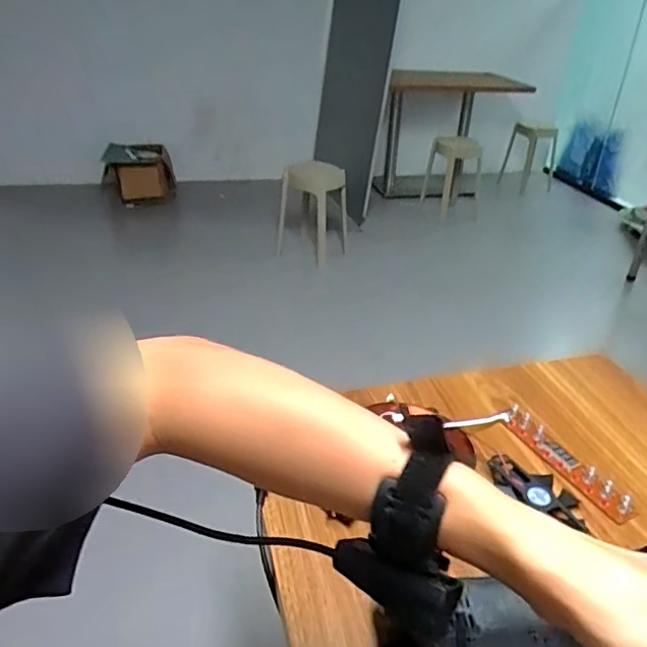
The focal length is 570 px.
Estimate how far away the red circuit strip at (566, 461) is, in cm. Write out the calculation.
Opposite edges: (506, 410), (632, 517)
True size ≈ 20.9 cm
Size in the image = √((632 - 506)² + (517 - 410)²) = 165 px
Distance = focal length × true size / size in the image = 570 × 20.9 / 165 = 72.2 cm
